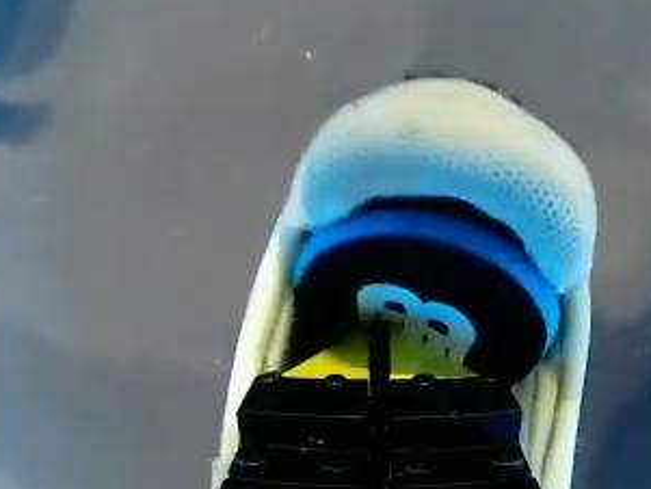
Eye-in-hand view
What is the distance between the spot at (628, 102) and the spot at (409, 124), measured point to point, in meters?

It's about 0.135 m.

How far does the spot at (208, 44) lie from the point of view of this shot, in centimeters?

Looks like 18.0 cm.

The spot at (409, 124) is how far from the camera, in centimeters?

It's 7.9 cm away.

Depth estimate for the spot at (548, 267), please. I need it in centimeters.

Its depth is about 8.6 cm.

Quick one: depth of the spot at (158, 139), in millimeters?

Maybe 186 mm.

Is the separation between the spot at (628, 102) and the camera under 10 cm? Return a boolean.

false

